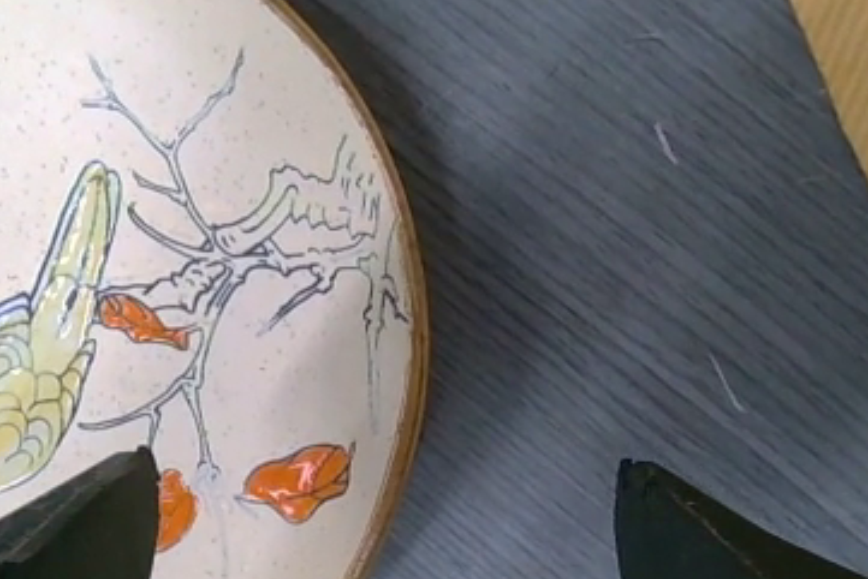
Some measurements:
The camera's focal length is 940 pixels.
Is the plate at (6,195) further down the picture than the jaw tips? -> No.
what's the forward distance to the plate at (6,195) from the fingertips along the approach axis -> 0.072m.
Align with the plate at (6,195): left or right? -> Left.
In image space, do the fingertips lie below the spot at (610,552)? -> No.
